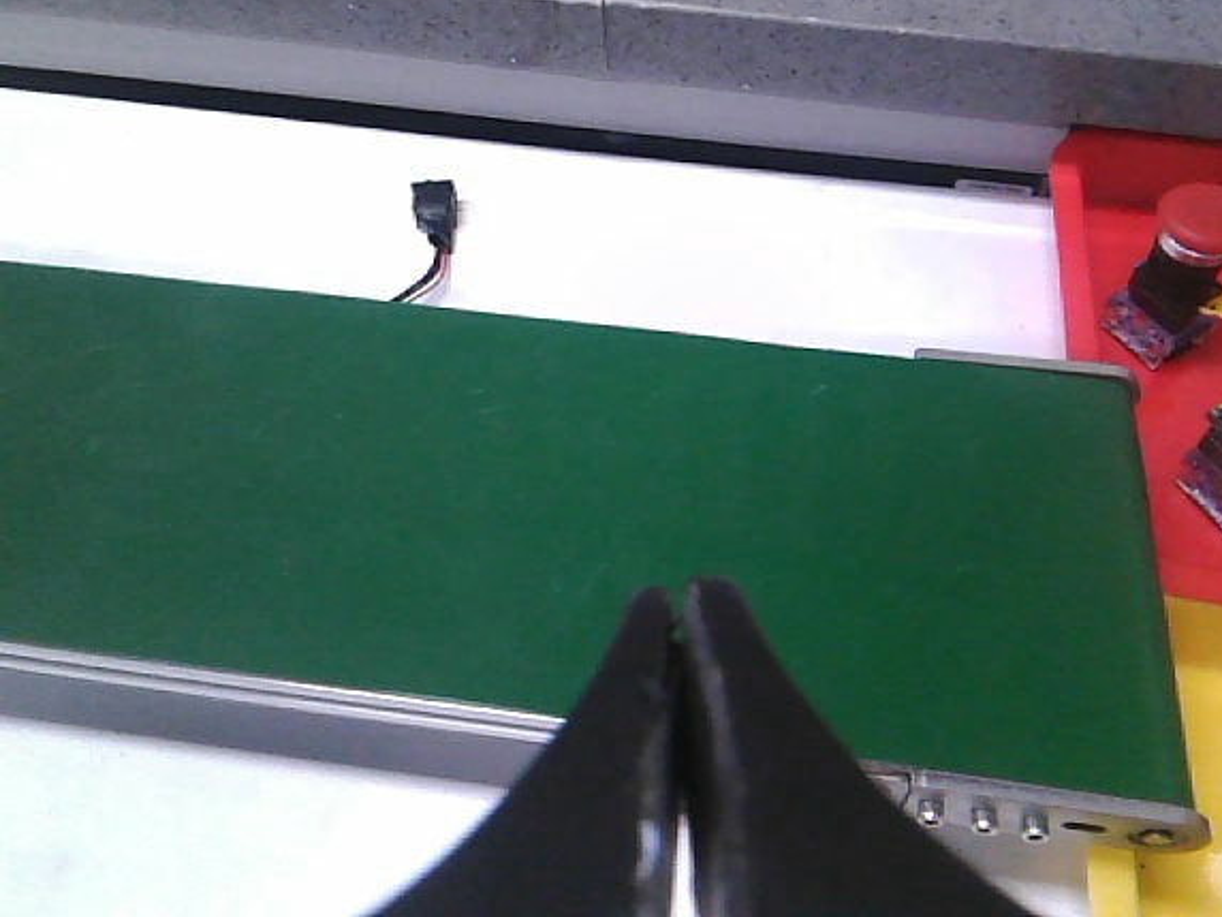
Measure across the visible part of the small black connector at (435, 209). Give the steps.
Real span ~ 3.4 cm
Edge pixels: (435, 182), (435, 249)
Span in the image = 249 - 182 = 67 px
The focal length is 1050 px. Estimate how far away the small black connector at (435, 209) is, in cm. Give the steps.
Distance = focal length * real span / span in the image = 1050 * 3.4 / 67 = 53.3 cm
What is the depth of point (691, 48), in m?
0.486
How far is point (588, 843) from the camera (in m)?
0.068
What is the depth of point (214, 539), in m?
0.338
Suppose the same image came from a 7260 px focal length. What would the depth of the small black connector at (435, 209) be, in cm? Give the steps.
Distance = focal length * real span / span in the image = 7260 * 3.4 / 67 = 368.4 cm
